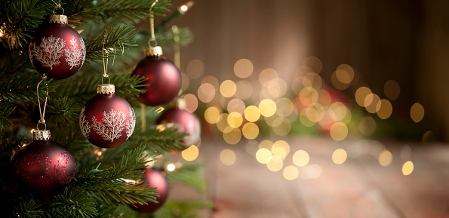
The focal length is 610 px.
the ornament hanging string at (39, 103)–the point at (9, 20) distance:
3.7 inches.
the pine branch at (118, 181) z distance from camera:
26.0 inches.
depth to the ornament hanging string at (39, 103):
25.0 inches.
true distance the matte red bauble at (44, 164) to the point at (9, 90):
3.6 inches.
